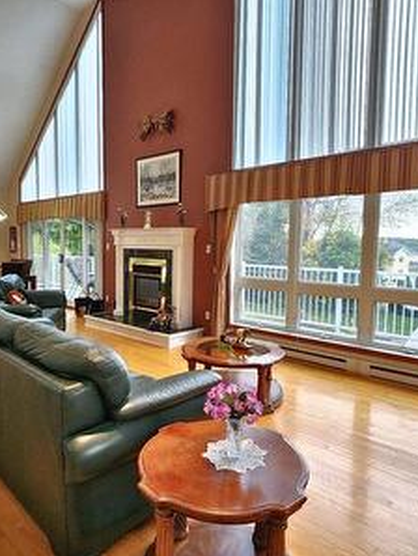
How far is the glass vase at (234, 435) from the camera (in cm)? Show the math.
Opposite edges: (234, 417), (233, 457)
True size ≈ 14.9 cm
Size in pixels = √((234 − 233)² + (457 − 417)²) = 40 px
Focal length ≈ 400 px
Depth = focal length × true size ÷ size in pixels = 400 × 14.9 ÷ 40 = 149.0 cm
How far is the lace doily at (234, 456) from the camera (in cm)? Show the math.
Opposite edges: (202, 456), (266, 453)
True size ≈ 23.6 cm
Size in pixels = √((266 − 202)² + (456 − 453)²) = 64 px
Depth = focal length × true size ÷ size in pixels = 400 × 23.6 ÷ 64 = 147.5 cm
